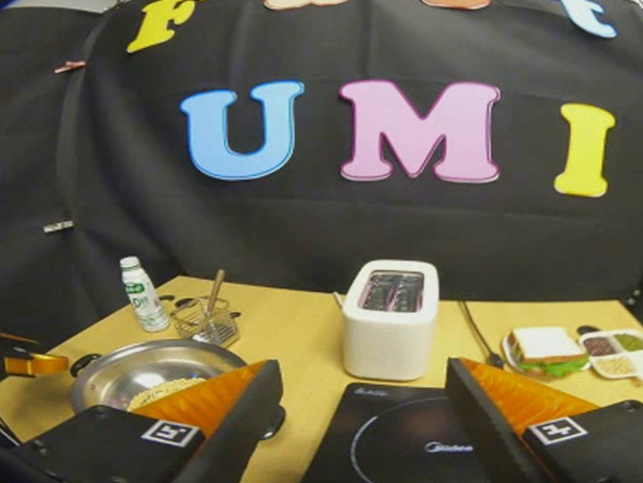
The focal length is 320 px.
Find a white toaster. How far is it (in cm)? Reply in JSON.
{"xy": [390, 318], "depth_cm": 37.5}
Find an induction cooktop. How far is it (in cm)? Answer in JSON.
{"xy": [403, 466], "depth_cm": 23.5}
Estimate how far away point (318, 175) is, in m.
0.713
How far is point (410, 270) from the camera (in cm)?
53.2
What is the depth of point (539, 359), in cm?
40.4
